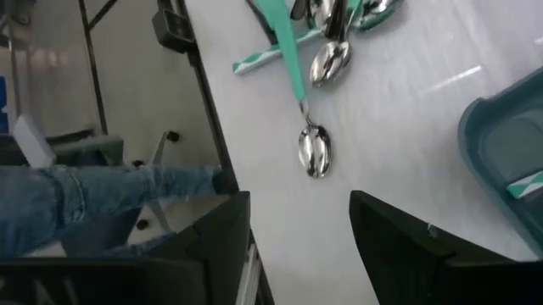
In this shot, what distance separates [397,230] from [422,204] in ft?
0.678

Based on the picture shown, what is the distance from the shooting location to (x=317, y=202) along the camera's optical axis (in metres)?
0.300

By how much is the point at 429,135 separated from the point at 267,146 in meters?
0.171

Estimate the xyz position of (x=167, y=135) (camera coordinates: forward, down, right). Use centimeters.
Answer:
(159.7, -11.1, -60.9)

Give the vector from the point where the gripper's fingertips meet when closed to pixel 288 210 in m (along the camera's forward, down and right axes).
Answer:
(0.208, 0.047, 0.008)

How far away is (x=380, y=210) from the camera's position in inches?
3.34

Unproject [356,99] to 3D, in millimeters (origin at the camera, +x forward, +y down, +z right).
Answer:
(280, -56, 86)

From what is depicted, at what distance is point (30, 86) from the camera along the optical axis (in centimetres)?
276.4

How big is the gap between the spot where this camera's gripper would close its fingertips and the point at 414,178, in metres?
0.188

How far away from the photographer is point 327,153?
0.932 feet

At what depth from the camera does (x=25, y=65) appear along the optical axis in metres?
2.823

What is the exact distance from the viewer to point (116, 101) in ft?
6.428

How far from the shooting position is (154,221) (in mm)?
1615

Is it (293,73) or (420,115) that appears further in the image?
(293,73)

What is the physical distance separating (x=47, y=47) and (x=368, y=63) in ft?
10.867

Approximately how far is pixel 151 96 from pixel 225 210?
1865 mm

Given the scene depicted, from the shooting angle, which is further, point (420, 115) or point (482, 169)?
point (420, 115)

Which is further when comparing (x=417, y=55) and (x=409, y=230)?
(x=417, y=55)

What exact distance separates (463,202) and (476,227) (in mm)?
22

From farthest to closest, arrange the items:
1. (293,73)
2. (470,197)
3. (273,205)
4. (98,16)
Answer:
(98,16)
(273,205)
(293,73)
(470,197)

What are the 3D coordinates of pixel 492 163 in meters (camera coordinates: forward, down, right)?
(0.223, 0.007, 0.181)

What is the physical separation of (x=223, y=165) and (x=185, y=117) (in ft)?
4.290

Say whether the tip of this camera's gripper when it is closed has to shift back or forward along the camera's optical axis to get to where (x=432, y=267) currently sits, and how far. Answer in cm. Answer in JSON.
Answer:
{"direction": "back", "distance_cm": 5.0}

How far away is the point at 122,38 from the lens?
193.0 centimetres

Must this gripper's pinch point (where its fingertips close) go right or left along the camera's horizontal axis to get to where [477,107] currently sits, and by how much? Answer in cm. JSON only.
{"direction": "right", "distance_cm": 11.7}

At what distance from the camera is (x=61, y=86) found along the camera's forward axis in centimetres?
241.6

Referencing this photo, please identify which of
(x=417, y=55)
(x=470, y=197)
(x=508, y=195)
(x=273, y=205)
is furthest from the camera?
(x=273, y=205)
